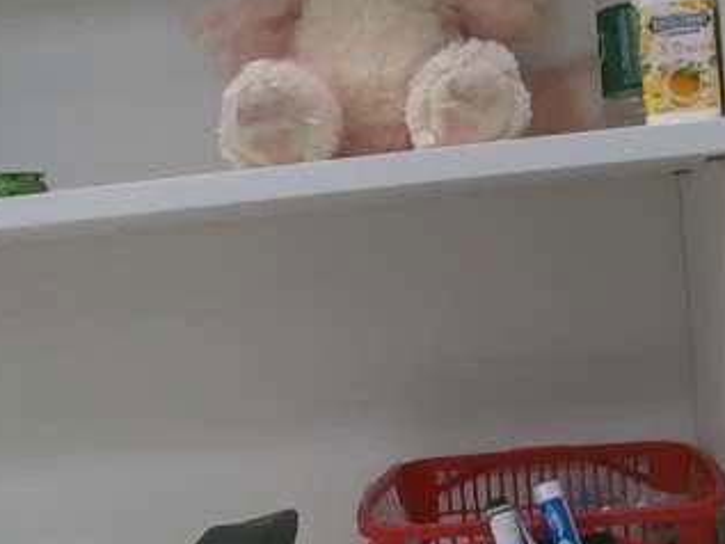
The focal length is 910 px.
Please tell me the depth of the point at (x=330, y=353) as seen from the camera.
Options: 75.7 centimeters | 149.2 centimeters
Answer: 75.7 centimeters
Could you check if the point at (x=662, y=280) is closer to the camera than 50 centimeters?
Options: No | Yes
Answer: No
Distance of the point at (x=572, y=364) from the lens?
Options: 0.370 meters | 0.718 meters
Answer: 0.718 meters
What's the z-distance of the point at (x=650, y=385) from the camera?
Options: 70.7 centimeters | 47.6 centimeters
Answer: 70.7 centimeters
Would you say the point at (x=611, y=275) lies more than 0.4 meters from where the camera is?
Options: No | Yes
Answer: Yes
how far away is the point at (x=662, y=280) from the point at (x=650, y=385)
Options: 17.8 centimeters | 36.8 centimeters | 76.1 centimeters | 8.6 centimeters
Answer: 8.6 centimeters
